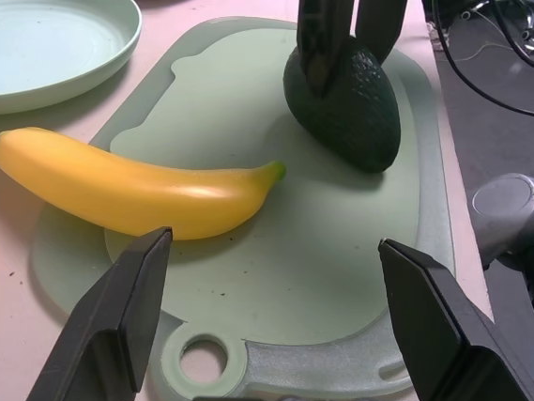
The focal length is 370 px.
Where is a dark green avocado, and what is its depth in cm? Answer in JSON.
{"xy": [354, 119], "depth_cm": 21.7}
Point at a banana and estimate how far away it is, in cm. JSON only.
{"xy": [133, 197], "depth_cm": 16.6}
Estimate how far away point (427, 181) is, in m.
0.227
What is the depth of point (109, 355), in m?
0.077
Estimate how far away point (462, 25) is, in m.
2.150
